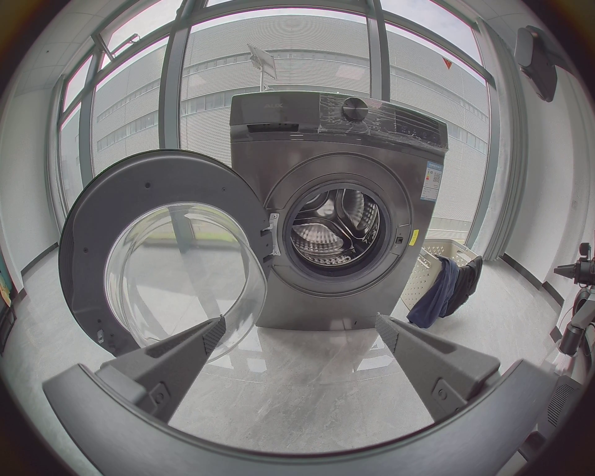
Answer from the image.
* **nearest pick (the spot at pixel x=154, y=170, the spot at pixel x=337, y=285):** The spot at pixel x=154, y=170
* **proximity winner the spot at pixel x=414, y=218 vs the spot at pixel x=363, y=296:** The spot at pixel x=414, y=218
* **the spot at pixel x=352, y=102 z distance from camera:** 282 mm
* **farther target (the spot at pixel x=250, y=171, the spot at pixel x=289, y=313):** The spot at pixel x=289, y=313
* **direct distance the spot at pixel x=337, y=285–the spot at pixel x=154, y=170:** 554 mm
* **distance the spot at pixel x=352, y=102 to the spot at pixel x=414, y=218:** 354 mm
